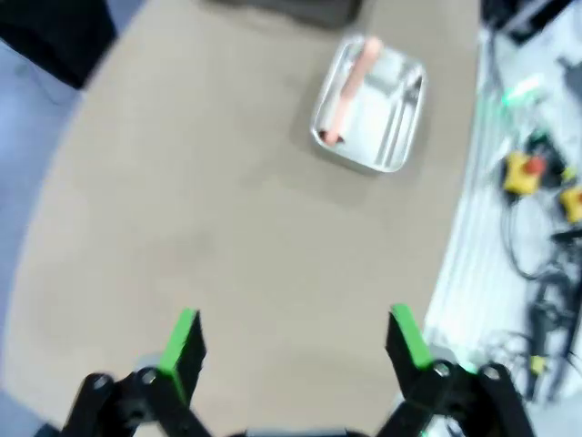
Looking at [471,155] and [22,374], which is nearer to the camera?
[22,374]

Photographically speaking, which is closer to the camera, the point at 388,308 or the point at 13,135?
the point at 388,308

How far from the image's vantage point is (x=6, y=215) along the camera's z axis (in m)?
1.127

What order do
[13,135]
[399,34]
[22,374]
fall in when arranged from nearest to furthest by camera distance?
[22,374] → [399,34] → [13,135]

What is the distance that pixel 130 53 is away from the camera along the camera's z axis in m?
0.432

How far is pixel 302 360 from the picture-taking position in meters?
0.408

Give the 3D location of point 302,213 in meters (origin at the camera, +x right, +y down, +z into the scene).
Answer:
(0.016, -0.013, 0.430)

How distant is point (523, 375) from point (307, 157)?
2.304ft

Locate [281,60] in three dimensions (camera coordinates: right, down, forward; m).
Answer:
(-0.013, -0.244, 0.454)

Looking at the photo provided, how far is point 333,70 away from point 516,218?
0.541 metres

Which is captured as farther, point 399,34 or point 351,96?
point 399,34

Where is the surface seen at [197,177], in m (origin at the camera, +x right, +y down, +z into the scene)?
(-0.122, -0.061, 0.421)

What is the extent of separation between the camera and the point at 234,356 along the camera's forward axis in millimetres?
399

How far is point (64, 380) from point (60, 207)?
255 mm

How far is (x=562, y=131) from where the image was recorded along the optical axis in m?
0.679

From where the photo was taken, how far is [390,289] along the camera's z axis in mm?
430

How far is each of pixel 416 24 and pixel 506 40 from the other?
0.466m

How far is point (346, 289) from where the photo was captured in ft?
1.393

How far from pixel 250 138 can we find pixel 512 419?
422 mm

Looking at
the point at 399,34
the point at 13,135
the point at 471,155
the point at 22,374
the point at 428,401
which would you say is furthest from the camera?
the point at 13,135

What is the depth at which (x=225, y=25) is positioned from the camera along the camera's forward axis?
0.454 metres

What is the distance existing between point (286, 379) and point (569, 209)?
76.6cm

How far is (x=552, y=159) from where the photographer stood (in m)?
0.616
